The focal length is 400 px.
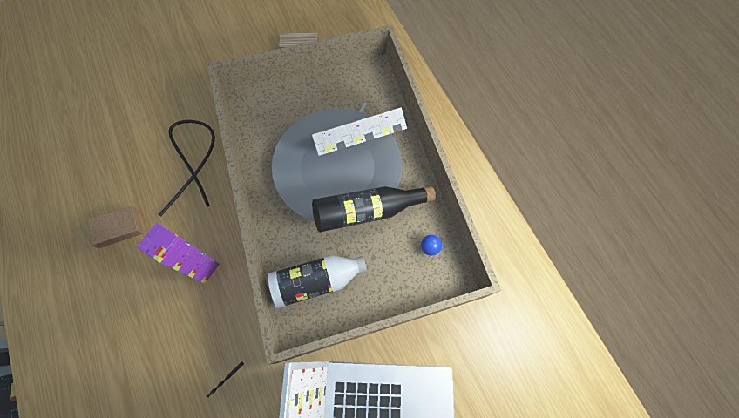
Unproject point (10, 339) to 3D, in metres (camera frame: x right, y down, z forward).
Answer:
(-0.625, 0.227, 0.687)

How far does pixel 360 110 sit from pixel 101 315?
2.071ft

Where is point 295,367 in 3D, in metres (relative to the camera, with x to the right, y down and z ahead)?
(-0.096, 0.207, 0.515)

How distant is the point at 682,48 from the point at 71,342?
278.6cm

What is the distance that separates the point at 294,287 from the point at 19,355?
0.488m

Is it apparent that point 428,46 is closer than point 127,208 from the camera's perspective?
No

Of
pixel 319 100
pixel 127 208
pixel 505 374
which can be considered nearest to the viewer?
pixel 505 374

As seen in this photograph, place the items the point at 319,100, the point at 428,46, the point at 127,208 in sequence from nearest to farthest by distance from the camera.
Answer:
the point at 127,208
the point at 319,100
the point at 428,46

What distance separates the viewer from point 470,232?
0.706m

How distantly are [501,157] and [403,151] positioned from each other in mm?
1121

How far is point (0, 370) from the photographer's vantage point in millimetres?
1437

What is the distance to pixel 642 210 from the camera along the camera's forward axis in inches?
68.75

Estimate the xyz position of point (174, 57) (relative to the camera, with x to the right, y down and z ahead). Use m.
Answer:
(-0.446, -0.348, 0.906)

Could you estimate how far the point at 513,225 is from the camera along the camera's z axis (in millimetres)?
790

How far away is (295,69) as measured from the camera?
884mm

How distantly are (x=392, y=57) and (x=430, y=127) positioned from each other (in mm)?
219

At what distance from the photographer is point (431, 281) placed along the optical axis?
742 mm

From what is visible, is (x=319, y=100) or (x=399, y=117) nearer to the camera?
(x=399, y=117)

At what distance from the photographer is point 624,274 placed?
1642mm

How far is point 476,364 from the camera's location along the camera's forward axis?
2.288 feet

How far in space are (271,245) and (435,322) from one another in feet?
1.112

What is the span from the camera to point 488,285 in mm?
688

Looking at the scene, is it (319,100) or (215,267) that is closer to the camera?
(215,267)
